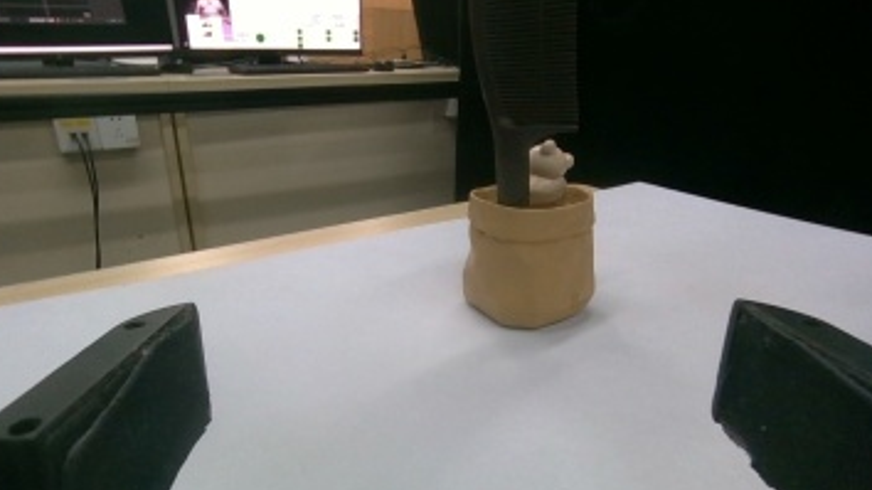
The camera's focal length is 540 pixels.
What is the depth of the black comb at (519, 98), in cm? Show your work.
Actual size ≈ 4.4 cm
Edges: (486, 100), (574, 97)
Size in the image = √((574 − 486)² + (100 − 97)²) = 88 px
Depth = focal length × actual size ÷ size in the image = 540 × 4.4 ÷ 88 = 27.0 cm
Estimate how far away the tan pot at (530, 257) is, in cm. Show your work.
Actual size ≈ 7.5 cm
Edges: (469, 256), (592, 256)
Size in the image = 592 − 469 = 123 px
Depth = focal length × actual size ÷ size in the image = 540 × 7.5 ÷ 123 = 32.9 cm
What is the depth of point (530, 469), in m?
0.23
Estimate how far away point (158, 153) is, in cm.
133.0
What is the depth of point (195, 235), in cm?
148.2
